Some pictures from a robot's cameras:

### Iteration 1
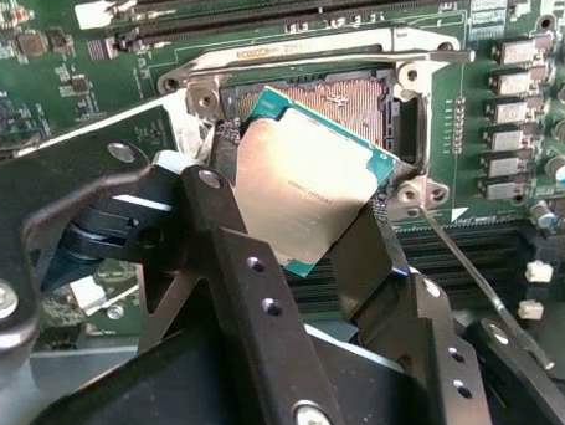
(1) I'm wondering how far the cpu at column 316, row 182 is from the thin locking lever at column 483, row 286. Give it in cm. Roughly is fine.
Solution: 7cm
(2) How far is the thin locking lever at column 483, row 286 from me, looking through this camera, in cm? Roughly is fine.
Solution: 16cm
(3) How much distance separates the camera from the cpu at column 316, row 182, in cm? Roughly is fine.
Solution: 15cm
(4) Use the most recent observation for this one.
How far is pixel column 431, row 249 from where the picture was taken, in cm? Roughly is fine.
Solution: 21cm
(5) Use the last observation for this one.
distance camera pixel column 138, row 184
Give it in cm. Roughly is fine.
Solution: 10cm

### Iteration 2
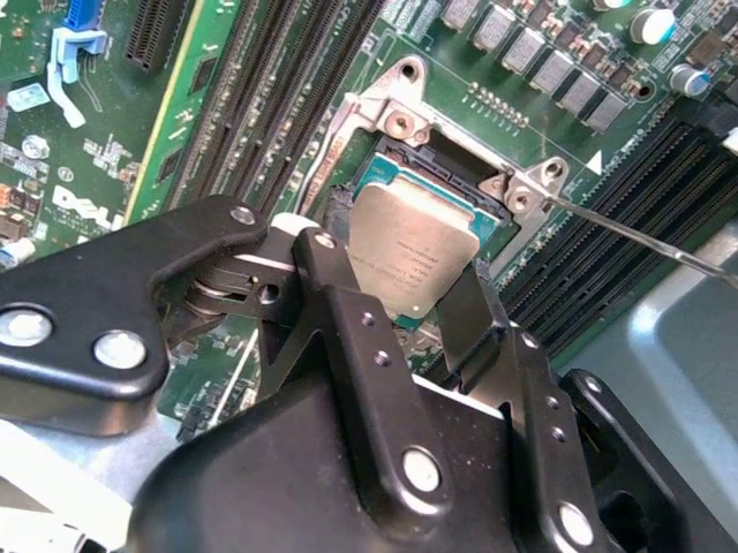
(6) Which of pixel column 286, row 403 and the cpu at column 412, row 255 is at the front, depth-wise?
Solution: pixel column 286, row 403
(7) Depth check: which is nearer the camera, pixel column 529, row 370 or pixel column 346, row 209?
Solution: pixel column 529, row 370
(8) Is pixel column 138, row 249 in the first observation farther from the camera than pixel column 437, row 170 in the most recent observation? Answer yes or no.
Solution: no
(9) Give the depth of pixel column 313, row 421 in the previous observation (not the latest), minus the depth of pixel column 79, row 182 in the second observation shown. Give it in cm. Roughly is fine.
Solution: -9cm
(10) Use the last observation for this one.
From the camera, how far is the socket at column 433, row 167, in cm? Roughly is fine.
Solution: 14cm
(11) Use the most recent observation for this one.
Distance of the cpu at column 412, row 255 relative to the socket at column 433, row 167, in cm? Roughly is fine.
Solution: 3cm
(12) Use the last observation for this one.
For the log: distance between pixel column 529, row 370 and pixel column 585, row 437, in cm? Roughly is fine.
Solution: 2cm
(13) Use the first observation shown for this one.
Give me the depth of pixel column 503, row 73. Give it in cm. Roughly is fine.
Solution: 17cm
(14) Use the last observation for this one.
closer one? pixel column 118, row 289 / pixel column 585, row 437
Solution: pixel column 118, row 289
